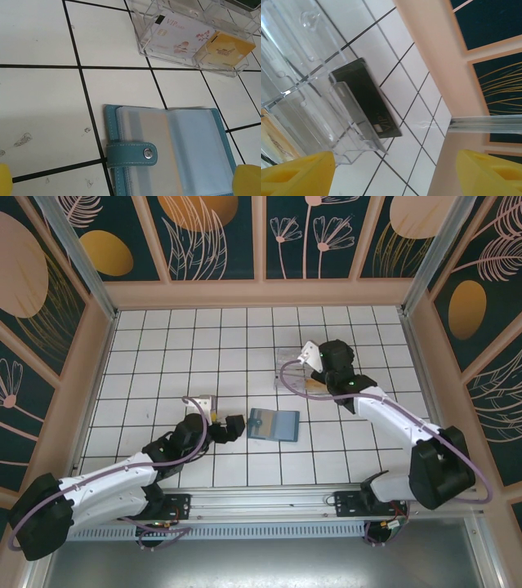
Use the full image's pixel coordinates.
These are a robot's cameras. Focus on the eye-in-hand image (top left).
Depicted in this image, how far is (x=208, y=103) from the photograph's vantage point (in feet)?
1.070

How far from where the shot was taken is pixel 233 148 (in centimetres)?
31.0

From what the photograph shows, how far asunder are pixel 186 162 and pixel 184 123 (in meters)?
0.044

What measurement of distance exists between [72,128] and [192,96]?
7.04 inches

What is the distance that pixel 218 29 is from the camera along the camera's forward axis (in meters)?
0.321

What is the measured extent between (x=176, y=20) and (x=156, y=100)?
0.105 m

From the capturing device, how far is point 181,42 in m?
0.320

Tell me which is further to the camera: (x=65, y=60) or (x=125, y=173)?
(x=65, y=60)

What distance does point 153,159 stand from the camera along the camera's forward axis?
215 mm

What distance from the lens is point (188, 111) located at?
10.76 inches

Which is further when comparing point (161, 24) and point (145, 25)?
point (145, 25)

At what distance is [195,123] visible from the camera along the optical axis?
0.269 meters

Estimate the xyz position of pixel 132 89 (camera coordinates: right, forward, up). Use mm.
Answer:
(2, 264, 10)

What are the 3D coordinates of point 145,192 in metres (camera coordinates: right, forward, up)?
(0.013, 0.204, -0.084)

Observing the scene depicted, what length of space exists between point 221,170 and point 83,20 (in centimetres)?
23.6

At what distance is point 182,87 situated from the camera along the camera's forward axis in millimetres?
312

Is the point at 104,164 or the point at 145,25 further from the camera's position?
the point at 145,25
